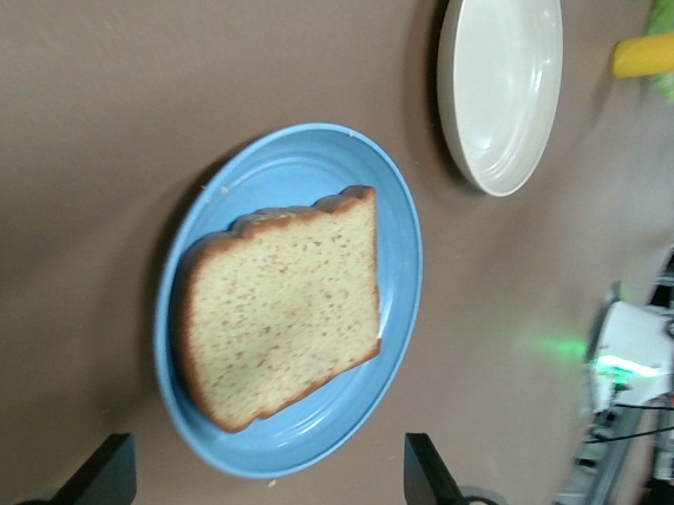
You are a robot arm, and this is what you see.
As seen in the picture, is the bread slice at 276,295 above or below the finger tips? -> above
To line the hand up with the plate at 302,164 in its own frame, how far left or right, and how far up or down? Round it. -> 1 cm right and 11 cm up
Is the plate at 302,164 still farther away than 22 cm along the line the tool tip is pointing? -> nope
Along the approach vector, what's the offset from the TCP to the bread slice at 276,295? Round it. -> about 9 cm
